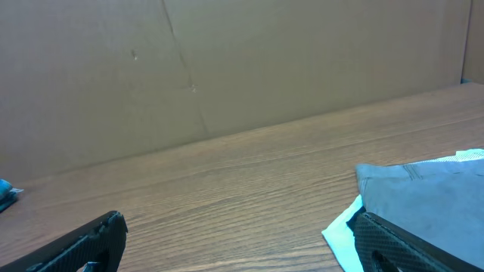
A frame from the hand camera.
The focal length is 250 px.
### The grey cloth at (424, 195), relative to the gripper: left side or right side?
right

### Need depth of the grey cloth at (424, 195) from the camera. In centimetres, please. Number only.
31.2

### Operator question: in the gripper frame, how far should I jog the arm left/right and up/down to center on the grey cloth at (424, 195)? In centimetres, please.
23.6 to the right / 12.9 down

